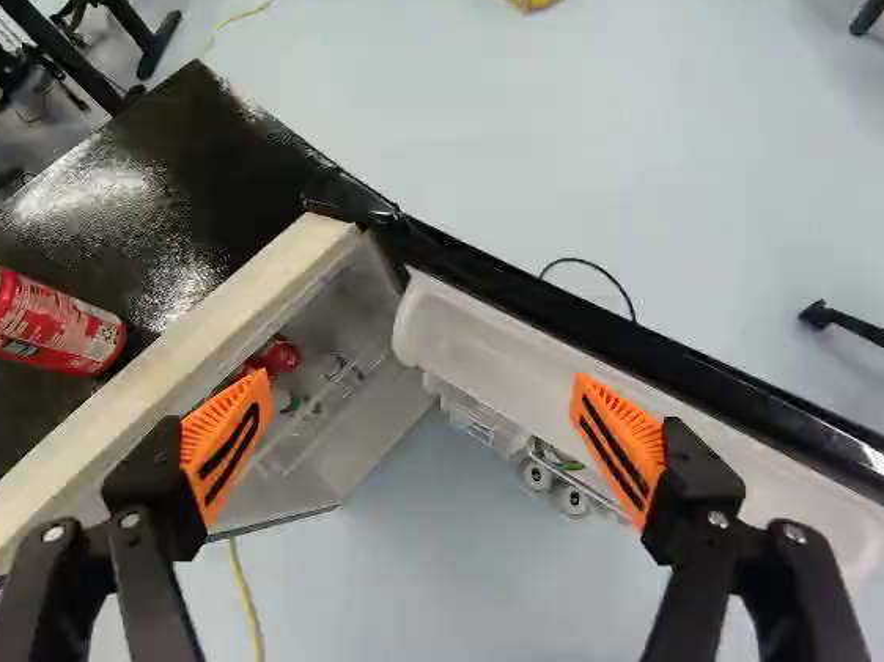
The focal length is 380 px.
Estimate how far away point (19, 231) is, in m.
0.43
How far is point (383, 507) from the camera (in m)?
0.95
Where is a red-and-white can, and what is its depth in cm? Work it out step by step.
Position in the image: (51, 326)
Edges: (17, 363), (43, 283)
Apparent size = √((43 - 17)² + (363 - 283)²) = 84 px
Actual size ≈ 6.1 cm
Depth = focal length × actual size / apparent size = 380 × 6.1 / 84 = 27.6 cm
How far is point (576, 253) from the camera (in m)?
1.17
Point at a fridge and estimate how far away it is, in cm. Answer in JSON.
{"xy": [296, 263], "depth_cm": 33.5}
